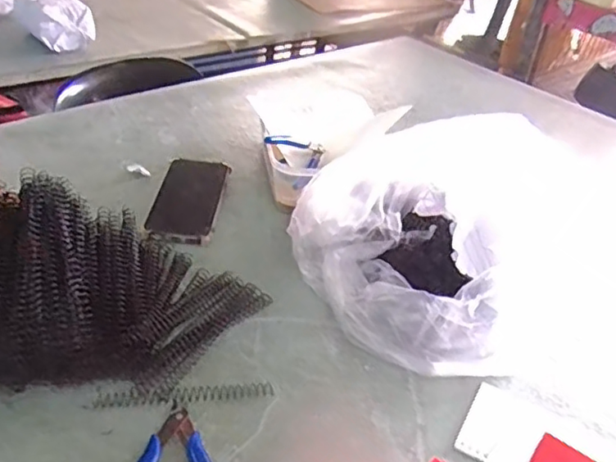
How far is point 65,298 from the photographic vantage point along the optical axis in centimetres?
47.6

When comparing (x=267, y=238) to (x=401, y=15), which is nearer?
(x=267, y=238)

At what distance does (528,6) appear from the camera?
2.420 m

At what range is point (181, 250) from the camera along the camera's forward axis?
0.653 meters

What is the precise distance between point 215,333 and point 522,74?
6.887ft

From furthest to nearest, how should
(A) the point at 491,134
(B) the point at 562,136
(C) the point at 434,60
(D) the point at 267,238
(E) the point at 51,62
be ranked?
(E) the point at 51,62
(C) the point at 434,60
(B) the point at 562,136
(D) the point at 267,238
(A) the point at 491,134

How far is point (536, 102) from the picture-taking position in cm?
121.9

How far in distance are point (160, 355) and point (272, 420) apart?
0.368ft

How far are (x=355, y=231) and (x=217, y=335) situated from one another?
17.5 centimetres

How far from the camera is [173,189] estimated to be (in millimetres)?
762

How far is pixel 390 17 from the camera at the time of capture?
2176 mm

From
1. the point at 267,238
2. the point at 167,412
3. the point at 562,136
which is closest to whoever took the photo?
the point at 167,412

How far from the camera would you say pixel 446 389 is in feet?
1.795

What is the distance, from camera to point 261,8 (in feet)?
7.398

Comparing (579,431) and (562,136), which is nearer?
(579,431)

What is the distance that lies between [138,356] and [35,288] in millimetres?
103

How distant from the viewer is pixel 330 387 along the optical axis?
53.6 cm

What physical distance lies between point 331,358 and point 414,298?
9.6cm

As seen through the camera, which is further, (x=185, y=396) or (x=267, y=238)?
(x=267, y=238)

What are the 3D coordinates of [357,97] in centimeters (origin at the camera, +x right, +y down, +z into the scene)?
(8.7, -23.4, 106.8)

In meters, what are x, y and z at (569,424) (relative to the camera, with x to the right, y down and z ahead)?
(0.223, 0.165, 0.528)

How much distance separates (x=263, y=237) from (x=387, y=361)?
0.708ft

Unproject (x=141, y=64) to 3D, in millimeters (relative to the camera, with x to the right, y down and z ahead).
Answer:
(-373, -372, 1332)
